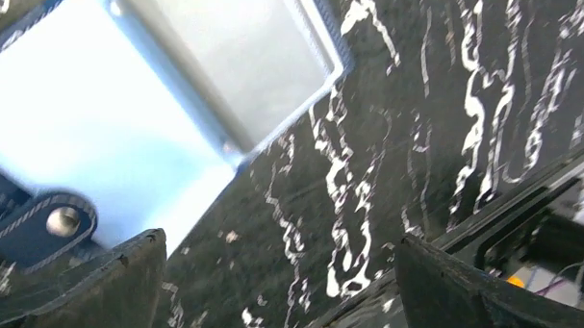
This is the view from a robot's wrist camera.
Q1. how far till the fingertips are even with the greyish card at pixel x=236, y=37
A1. about 7.3 centimetres

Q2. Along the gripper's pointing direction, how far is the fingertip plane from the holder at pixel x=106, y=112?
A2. about 3.6 centimetres

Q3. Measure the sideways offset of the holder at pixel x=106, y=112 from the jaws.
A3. left by 6.3 centimetres

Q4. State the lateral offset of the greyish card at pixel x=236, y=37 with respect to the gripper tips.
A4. left by 1.7 centimetres

